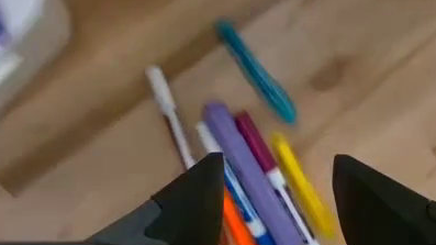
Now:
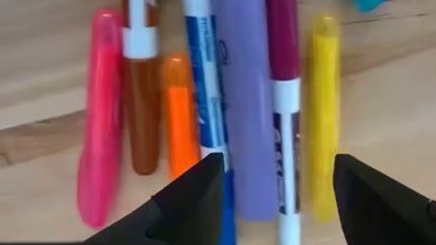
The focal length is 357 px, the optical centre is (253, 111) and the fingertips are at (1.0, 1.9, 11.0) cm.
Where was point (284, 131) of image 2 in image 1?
[284, 196]
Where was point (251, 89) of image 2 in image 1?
[257, 183]
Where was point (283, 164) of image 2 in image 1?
[292, 214]
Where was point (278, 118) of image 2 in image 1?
[277, 191]
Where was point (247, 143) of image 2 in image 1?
[269, 211]
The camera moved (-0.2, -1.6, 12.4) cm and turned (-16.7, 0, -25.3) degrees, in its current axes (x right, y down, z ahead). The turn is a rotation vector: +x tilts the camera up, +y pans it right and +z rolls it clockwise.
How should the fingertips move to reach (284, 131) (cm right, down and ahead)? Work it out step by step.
In image 1: (284, 196)
Lens distortion: small
Corrected for the turn = (284, 196) rotated by (16.7, 0, 25.3) degrees = (267, 99)
Parallax in y = 99 - 131 = -32 px
Pixels from centre = 99 - 111 = -12 px
Depth = (focal length × move down - pixels from centre × move ahead) / parallax = (357 × (-1.6) - (-12) × 12.4) / (-32) = (-571.2 - (-148.8)) / (-32) = -422.4 / (-32) = 13.2 cm
Right of the camera = (x - centre x) × depth / focal length = (284 - 253) × 13.2 / 357 = 1.1 cm
Down from the camera = (y - centre y) × depth / focal length = (131 - 111) × 13.2 / 357 = 0.7 cm
Offset = (right, down, depth) - fingertips = (1.1, 0.7, 13.2) - (1.0, 1.9, 11.0) = (0.1, -1.2, 2.2) cm
Is that point where the fingertips would close? no
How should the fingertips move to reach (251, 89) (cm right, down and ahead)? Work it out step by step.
In image 1: (257, 183)
Lens distortion: small, but the point shifts too little to triangulate reliably
Depth ≈ 12.5 cm
Right of the camera = (x - centre x) × depth / focal length = (251 - 253) × 12.5 / 357 = -0.1 cm
Down from the camera = (y - centre y) × depth / focal length = (89 - 111) × 12.5 / 357 = -0.8 cm
Offset = (right, down, depth) - fingertips = (-0.1, -0.8, 12.5) - (1.0, 1.9, 11.0) = (-1.1, -2.7, 1.5) cm
Is that point where the fingertips would close? no
